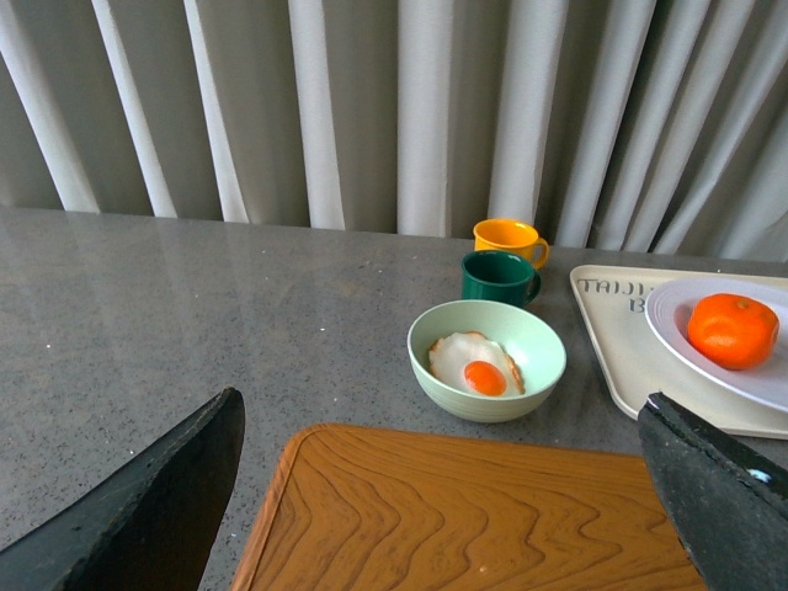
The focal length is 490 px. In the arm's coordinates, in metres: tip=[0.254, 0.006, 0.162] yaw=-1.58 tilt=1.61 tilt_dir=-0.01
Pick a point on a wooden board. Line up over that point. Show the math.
Wooden board: at (371, 510)
Where the gripper would land: below the image
Gap right in the image: about -0.017 m
Gap up in the image: about 0.143 m
Image right, in the arm's axes = (cos(yaw), sin(yaw)) = (cos(-1.58), sin(-1.58)) = (-0.009, -1.000)
Image up, in the arm's axes = (-sin(yaw), cos(yaw)) = (1.000, -0.009)
Move = gap right * image right + gap up * image up = -0.017 * (-0.009, -1.000) + 0.143 * (1.000, -0.009) = (0.143, 0.016) m
Goal = tip + move = (0.254, 0.006) + (0.143, 0.016) = (0.397, 0.022) m
Length of the move = sqrt(0.143^2 + 0.016^2) = 0.144 m
Lined up already (within 0.02 m)? 0.144 >= 0.02, so no
